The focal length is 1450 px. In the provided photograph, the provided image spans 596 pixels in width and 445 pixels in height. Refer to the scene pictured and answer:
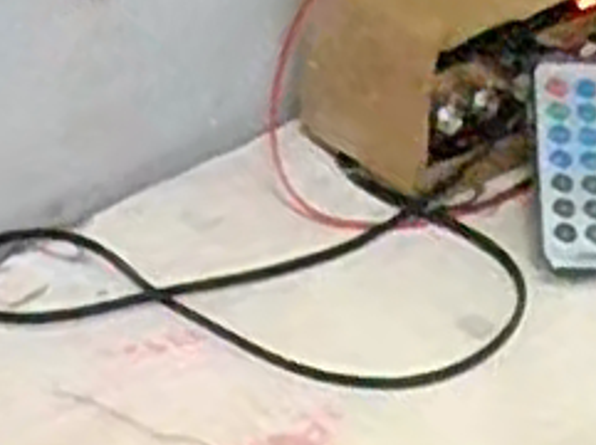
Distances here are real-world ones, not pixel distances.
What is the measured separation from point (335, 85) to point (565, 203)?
96 millimetres

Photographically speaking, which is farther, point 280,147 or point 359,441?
point 280,147

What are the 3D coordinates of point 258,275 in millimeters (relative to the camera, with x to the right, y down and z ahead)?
(-14, 19, 532)

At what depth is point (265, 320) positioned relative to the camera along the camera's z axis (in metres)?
0.52

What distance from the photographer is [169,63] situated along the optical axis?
0.57 m

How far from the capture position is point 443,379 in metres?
0.50

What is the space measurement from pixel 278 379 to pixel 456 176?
118 mm

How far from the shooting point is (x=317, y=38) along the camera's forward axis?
55.9 centimetres

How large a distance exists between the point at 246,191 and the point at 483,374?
123mm

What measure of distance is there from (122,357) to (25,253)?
0.237 feet

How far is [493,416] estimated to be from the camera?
48.4 cm

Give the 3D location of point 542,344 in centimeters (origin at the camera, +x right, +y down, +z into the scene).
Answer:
(8.3, 4.1, 50.4)

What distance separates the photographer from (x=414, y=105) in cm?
53.9

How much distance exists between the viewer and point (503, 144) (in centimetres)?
56.8

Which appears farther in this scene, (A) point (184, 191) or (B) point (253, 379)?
(A) point (184, 191)

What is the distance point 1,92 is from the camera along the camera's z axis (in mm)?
524

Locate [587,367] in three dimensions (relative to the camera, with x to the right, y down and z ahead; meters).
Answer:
(0.095, 0.048, 0.495)

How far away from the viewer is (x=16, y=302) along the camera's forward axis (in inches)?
20.52

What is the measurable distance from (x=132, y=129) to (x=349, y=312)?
0.398 ft

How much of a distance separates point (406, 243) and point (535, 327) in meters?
0.06
